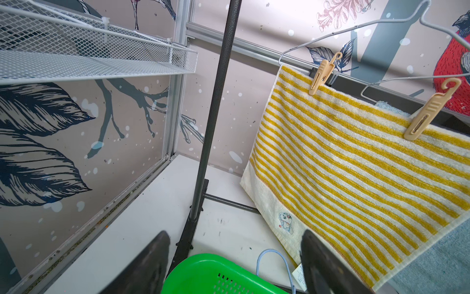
Should the jaws be shifted right to match up with the clothespin at (426, 111)? True or false? True.
What's the fingertip-to-target distance if the target is the striped towel at (336, 178)? (Unit: centimetres) Around 26.5 cm to the striped towel at (336, 178).
I'd like to know the vertical offset, gripper frame, from my fingers' line to the clothespin at (426, 111). (Unit: centimetres) It's 2.9 cm up.
With 7 cm more along my pointing direction, would I still be short of the clothespin at (426, 111)? True or false? True.
